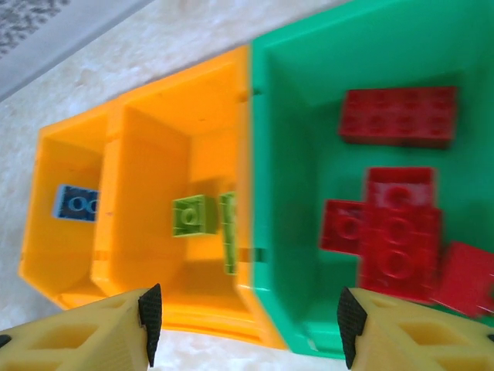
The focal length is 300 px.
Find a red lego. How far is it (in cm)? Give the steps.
Pixel: (405, 116)
Opposite edges: (397, 88), (397, 145)
Size in pixels = 145 - 88 = 57 px
True size ≈ 3.5 cm
Depth = focal length · true size / size in pixels = 300 · 3.5 / 57 = 18.4 cm
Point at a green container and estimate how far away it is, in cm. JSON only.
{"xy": [364, 44], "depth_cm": 16.3}
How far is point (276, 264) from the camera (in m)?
0.151
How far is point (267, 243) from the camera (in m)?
0.147
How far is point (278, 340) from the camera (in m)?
0.176
